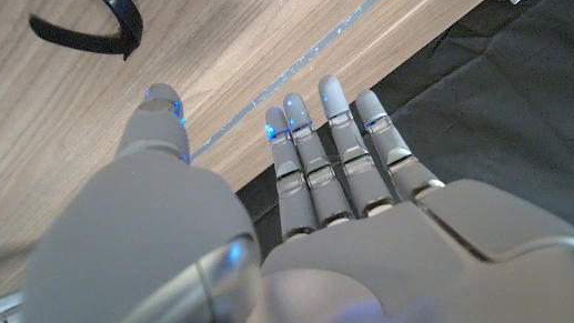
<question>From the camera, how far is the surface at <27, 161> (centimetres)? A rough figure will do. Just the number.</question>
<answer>26</answer>
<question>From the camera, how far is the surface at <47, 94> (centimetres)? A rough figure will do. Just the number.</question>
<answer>21</answer>
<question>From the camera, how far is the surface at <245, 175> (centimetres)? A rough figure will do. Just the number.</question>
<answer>61</answer>
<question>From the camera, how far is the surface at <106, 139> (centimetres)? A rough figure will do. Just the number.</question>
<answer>28</answer>
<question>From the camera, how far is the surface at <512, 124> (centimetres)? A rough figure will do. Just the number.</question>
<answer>45</answer>
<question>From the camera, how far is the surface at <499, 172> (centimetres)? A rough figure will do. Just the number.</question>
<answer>46</answer>
